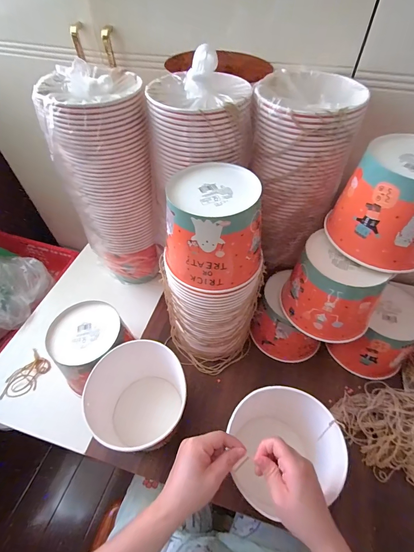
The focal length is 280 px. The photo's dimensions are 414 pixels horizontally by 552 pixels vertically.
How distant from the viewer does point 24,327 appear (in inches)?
25.94

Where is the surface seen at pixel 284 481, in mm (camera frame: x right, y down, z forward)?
(90, 238, 330)

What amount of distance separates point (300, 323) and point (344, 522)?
0.338 metres

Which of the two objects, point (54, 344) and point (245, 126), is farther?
point (54, 344)

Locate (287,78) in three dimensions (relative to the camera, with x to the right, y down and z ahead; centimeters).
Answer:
(13.4, -32.7, 47.2)

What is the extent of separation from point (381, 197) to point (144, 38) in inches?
23.01

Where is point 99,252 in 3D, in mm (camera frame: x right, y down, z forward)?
(-253, -54, 668)

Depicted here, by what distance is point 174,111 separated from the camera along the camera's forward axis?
0.404 m

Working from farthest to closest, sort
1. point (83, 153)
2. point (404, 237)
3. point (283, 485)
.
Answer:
point (83, 153) > point (404, 237) > point (283, 485)

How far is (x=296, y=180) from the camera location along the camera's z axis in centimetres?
46.1

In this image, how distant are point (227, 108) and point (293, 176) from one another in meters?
0.146

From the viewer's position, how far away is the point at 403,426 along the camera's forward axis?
494 mm

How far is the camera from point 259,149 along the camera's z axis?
1.497 ft

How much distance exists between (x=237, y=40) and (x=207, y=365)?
686mm

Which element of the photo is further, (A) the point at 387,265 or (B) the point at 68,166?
(B) the point at 68,166

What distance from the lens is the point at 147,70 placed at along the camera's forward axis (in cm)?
59.9

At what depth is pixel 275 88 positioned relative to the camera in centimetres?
47.0

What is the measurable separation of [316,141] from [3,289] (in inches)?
29.08

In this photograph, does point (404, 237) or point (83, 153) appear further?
point (83, 153)

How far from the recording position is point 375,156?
14.98 inches

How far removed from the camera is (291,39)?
58.3cm

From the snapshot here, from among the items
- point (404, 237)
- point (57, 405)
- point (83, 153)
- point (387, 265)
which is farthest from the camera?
point (57, 405)

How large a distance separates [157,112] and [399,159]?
34.6cm
